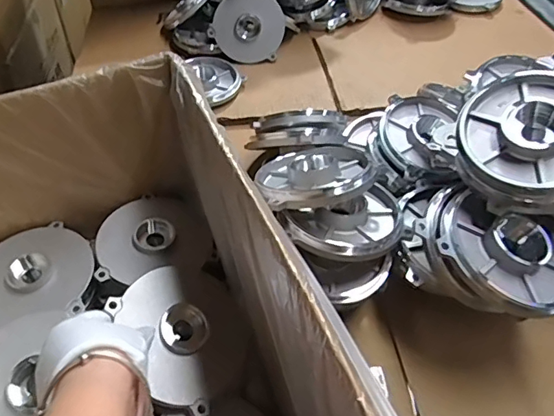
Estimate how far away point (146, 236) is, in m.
0.476
